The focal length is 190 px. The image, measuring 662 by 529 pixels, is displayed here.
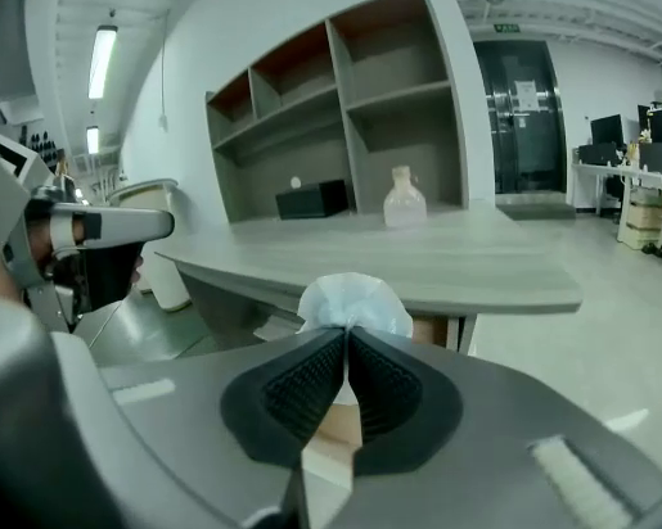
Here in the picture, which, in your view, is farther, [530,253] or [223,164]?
[223,164]

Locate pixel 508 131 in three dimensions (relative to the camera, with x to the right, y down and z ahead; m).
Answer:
(2.466, -1.787, 1.663)

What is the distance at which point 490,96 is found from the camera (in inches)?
60.79

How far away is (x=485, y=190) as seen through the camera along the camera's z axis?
396 millimetres

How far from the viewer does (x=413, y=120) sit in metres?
0.40

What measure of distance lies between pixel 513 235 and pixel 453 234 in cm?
8.6

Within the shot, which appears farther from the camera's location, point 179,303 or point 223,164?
point 179,303

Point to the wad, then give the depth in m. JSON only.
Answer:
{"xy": [354, 302], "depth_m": 0.112}

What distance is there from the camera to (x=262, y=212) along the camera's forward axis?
826 mm

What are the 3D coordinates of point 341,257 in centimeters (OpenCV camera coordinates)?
(1.4, -0.9, 25.8)

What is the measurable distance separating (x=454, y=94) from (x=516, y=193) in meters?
3.11

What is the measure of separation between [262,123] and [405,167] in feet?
1.65

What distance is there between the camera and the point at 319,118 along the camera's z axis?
51.0 cm

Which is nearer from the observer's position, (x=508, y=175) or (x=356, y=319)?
(x=356, y=319)

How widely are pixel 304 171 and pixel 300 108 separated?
22.1 centimetres

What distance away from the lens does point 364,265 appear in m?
0.22

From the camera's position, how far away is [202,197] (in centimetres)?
108.4

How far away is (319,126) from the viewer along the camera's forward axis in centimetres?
52.5
